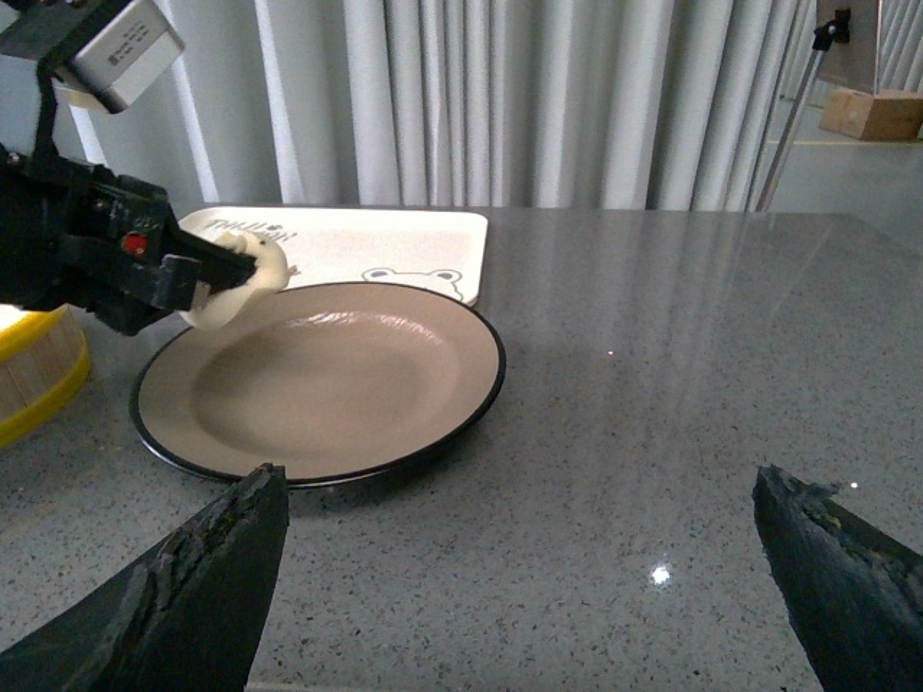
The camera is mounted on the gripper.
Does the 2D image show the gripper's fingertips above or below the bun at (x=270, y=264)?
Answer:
below
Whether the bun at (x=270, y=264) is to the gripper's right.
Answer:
no
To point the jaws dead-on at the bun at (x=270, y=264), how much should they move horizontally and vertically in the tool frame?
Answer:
12.7 cm to the left, 5.9 cm down
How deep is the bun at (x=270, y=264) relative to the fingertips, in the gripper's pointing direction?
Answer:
25.6 cm
